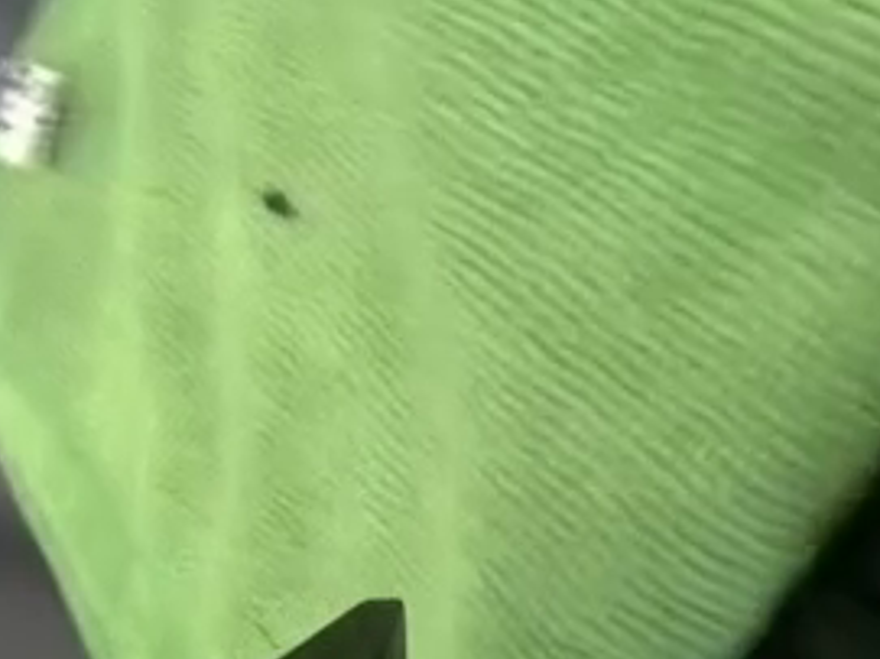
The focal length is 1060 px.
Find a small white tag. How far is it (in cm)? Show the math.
Pixel: (27, 82)
Endpoints: (18, 163), (35, 64)
Apparent span = √((35 - 18)² + (163 - 64)²) = 100 px
True span ≈ 2.3 cm
Distance = focal length × true span / apparent span = 1060 × 2.3 / 100 = 24.4 cm
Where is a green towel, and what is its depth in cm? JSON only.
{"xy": [498, 271], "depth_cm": 13.7}
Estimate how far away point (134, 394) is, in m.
0.21
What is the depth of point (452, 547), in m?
0.14
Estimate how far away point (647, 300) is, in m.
0.12
